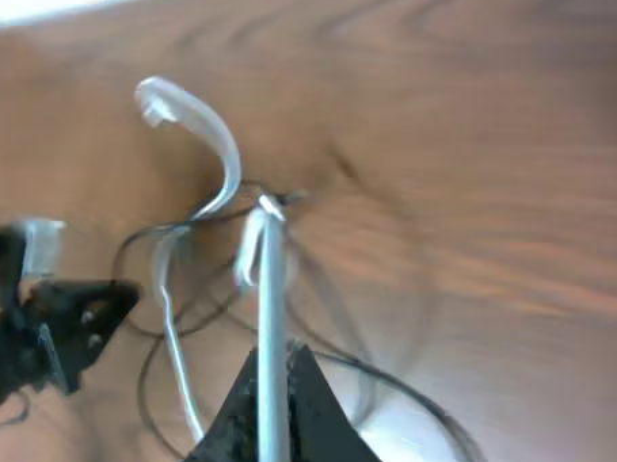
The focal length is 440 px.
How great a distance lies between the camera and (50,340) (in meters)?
0.30

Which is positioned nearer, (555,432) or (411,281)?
(555,432)

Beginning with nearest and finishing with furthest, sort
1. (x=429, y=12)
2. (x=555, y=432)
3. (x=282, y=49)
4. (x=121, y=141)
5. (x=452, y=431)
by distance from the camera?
(x=555, y=432) → (x=452, y=431) → (x=429, y=12) → (x=282, y=49) → (x=121, y=141)

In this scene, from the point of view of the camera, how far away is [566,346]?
33.3cm

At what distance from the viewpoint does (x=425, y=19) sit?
1.400 feet

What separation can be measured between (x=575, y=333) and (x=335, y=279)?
18.6 centimetres

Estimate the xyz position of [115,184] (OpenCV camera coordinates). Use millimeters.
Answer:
(-253, -61, 556)

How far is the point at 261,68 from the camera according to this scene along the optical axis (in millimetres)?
496

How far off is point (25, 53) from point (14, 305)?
2.024 ft

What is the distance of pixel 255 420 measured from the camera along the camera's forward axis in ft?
0.22

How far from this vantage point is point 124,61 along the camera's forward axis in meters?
0.60

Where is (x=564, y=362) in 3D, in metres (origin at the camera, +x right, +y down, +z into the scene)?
(0.182, 0.094, 0.332)

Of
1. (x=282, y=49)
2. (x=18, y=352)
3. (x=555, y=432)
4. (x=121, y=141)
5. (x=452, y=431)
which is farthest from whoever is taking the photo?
(x=121, y=141)

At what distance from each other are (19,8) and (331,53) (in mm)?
613

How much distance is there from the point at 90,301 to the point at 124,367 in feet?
0.57

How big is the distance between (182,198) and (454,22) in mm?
334

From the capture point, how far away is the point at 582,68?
1.196ft

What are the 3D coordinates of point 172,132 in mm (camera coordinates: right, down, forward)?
(-169, -123, 533)

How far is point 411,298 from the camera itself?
0.38 m

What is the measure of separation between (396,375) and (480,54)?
28.8 centimetres

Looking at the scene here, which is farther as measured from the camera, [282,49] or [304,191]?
[282,49]

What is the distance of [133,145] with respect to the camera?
55.7 cm

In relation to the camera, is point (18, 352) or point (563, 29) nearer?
point (18, 352)
